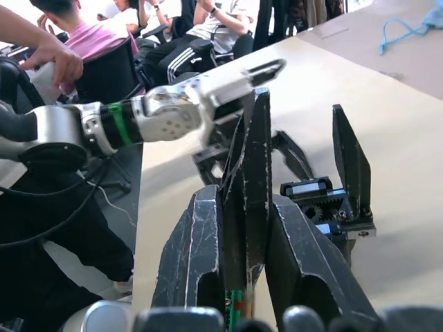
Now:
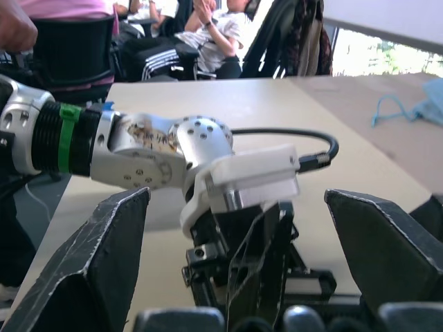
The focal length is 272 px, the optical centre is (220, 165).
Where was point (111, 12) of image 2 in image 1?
[126, 35]
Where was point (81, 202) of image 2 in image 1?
[153, 188]
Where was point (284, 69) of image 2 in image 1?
[294, 26]
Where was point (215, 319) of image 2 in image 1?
on the gripper
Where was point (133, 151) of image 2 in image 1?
moved
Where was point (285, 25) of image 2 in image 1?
out of view
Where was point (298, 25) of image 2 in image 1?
out of view
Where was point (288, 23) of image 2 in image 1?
out of view
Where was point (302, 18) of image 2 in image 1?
out of view
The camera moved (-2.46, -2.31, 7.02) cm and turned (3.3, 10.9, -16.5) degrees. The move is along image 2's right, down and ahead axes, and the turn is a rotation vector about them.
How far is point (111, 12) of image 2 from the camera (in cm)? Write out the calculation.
In image 1: (126, 35)
Lens distortion: small
With the camera's turn undone = (126, 35) rotated by (-3.3, -10.9, 16.5) degrees = (110, 15)
Parallax in y = 15 - 12 = 3 px, too small to triangulate
Depth by eye ≈ 137.4 cm
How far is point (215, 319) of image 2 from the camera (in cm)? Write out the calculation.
In image 1: it moves with the camera, so can't triangulate
Depth by eye ≈ 5.4 cm
